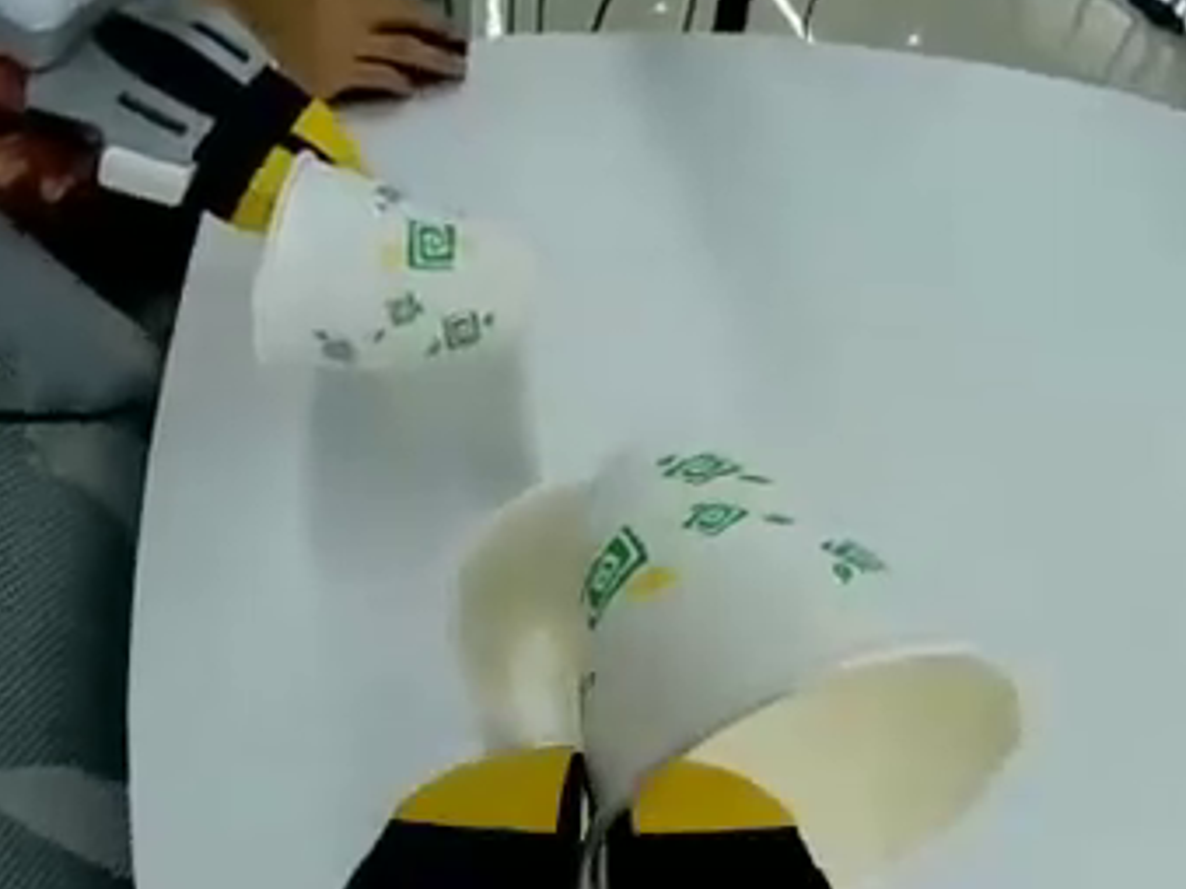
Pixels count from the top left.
The real width of the paper cup located at [379, 281] is roughly 0.052 m.
The picture puts the paper cup located at [379, 281] at a depth of 0.205 m.
